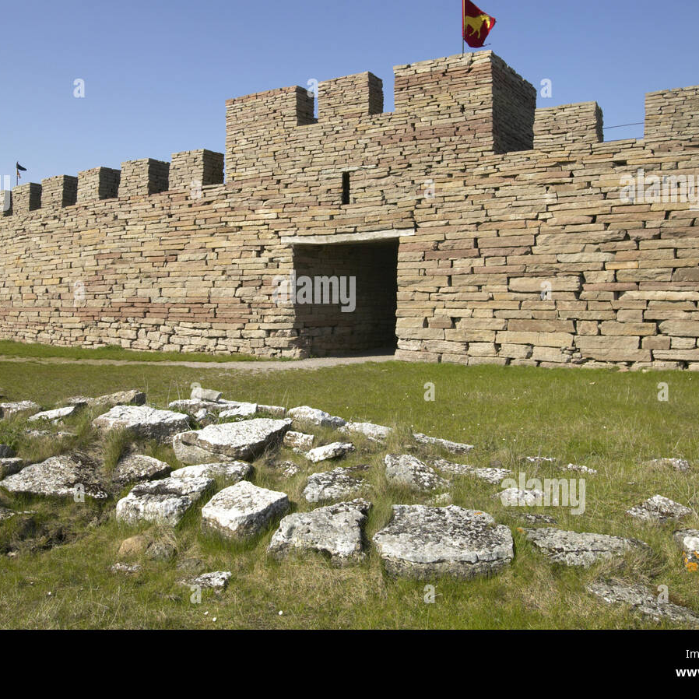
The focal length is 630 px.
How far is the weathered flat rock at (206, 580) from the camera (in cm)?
397.3
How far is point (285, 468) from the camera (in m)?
5.891
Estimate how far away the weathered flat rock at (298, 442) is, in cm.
650.0
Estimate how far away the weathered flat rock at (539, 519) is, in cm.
453.1
